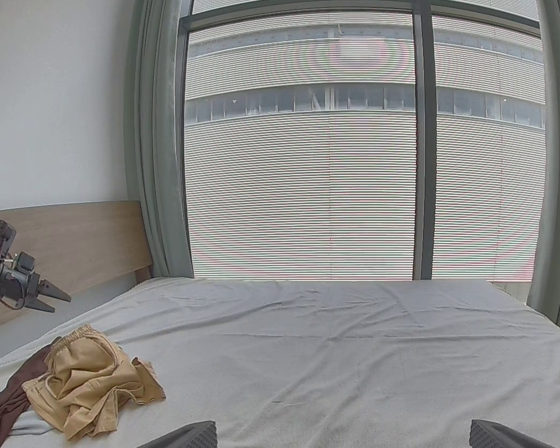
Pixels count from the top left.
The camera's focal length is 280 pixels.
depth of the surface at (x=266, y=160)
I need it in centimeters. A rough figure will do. about 164 centimeters
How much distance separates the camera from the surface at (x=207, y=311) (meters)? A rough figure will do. about 1.06 meters
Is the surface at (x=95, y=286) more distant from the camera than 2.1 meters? no
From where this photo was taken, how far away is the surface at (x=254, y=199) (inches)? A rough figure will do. about 65 inches
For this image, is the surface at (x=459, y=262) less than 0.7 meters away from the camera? no
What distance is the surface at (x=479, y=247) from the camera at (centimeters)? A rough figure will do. about 128 centimeters
